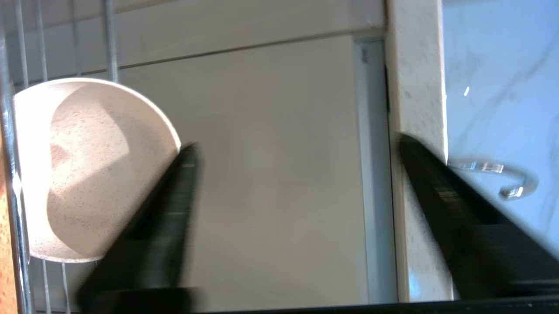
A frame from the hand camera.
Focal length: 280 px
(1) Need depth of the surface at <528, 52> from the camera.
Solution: About 61.2 cm.
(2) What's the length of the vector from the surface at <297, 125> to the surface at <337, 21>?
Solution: Roughly 11.0 cm in a straight line.
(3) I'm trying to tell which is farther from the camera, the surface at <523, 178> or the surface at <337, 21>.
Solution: The surface at <523, 178>, I'd say.
